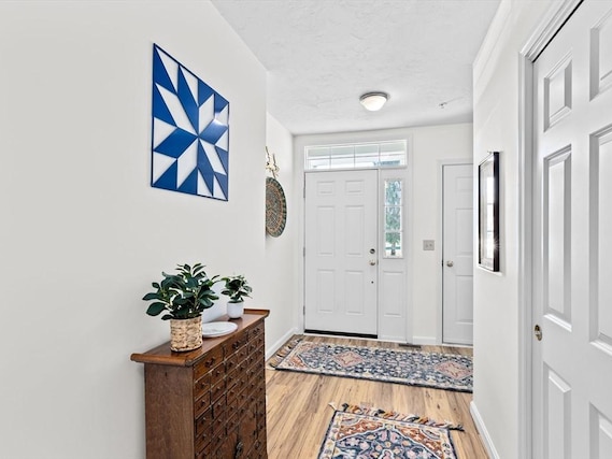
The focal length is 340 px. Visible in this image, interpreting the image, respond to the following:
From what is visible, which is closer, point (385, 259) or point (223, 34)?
point (223, 34)

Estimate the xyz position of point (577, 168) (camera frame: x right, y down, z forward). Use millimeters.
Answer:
(878, -198, 1077)

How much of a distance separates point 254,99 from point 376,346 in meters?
2.91

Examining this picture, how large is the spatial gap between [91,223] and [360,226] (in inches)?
130

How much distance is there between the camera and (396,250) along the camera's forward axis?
4.04 m

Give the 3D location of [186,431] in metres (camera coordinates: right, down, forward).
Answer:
(-0.42, 0.72, 1.22)

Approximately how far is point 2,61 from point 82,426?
3.54ft

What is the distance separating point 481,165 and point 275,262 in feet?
7.61

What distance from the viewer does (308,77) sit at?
2741mm

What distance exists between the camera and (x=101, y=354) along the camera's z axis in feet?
3.83

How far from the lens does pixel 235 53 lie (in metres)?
2.13

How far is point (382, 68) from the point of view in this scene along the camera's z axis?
2.58 m

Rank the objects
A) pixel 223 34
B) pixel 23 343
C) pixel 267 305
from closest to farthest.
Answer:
pixel 23 343 → pixel 223 34 → pixel 267 305

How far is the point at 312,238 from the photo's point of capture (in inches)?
170

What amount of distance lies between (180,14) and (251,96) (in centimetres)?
79

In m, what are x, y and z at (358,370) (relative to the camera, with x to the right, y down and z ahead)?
(0.50, 1.32, 3.17)

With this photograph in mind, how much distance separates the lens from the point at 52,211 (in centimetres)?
101

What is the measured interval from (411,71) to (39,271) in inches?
104

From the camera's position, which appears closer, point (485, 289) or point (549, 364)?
point (549, 364)

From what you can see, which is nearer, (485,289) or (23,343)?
(23,343)

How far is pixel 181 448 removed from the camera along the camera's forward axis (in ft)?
4.05

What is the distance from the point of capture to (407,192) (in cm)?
398

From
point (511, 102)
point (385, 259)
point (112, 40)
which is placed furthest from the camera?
point (385, 259)
